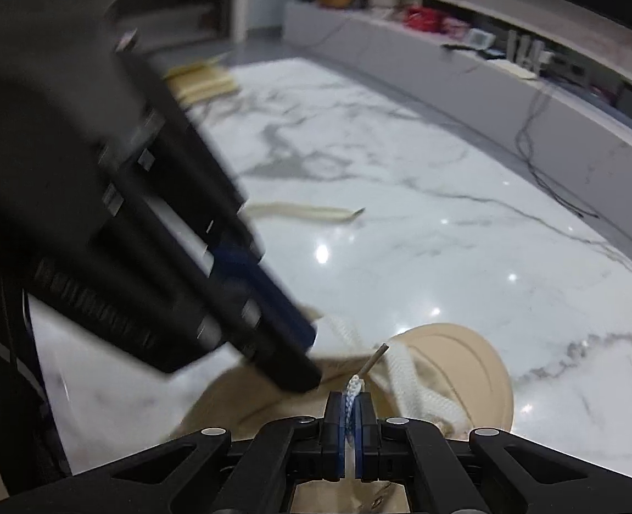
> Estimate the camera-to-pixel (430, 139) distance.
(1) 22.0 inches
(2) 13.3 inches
(1) 22.0 inches
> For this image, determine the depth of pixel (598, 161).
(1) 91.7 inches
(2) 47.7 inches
(2) 47.7 inches
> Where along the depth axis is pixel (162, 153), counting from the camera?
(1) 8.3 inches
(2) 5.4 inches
(2) 5.4 inches
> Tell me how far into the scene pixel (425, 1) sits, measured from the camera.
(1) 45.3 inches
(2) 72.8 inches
(2) 72.8 inches
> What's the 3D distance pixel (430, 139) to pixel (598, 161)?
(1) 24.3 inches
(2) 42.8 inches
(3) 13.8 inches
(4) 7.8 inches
(2) 42.8 inches
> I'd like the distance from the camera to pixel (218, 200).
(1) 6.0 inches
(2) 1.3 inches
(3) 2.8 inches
(1) 6.0 inches
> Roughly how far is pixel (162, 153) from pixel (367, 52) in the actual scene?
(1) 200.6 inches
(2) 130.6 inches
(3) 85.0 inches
(3) 85.0 inches
